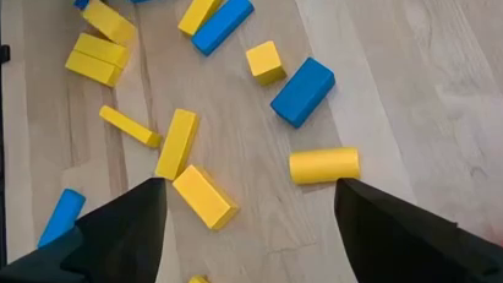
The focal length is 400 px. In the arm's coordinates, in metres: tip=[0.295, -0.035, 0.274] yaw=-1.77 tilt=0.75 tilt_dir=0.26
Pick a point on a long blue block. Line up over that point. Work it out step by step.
Long blue block: pixel (231, 14)
Going straight down, the gripper lands at: (347, 229)
Gap right in the image ≈ -0.099 m
Gap up in the image ≈ 0.229 m
Image right, in the arm's axes = (cos(yaw), sin(yaw)) = (cos(-1.77), sin(-1.77)) = (-0.198, -0.980)
Image up, in the arm's axes = (-sin(yaw), cos(yaw)) = (0.980, -0.198)
Move = gap right × image right + gap up × image up = -0.099 × (-0.198, -0.980) + 0.229 × (0.980, -0.198) = (0.244, 0.052) m
New position = tip + move = (0.295, -0.035) + (0.244, 0.052) = (0.539, 0.017) m
Distance to move = √(0.244² + 0.052²) = 0.249 m
Already lined up (within 0.02 m)? 0.249 ≥ 0.02, so no
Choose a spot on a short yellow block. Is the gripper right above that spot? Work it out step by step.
Short yellow block: pixel (212, 203)
Going straight down, the gripper lands at: (347, 229)
Gap right in the image ≈ -0.118 m
Gap up in the image ≈ 0.024 m
Image right, in the arm's axes = (cos(yaw), sin(yaw)) = (cos(-1.77), sin(-1.77)) = (-0.198, -0.980)
Image up, in the arm's axes = (-sin(yaw), cos(yaw)) = (0.980, -0.198)
Move = gap right × image right + gap up × image up = -0.118 × (-0.198, -0.980) + 0.024 × (0.980, -0.198) = (0.047, 0.111) m
New position = tip + move = (0.295, -0.035) + (0.047, 0.111) = (0.342, 0.076) m
Distance to move = √(0.047² + 0.111²) = 0.121 m
Lined up (within 0.02 m)? 0.121 ≥ 0.02, so no
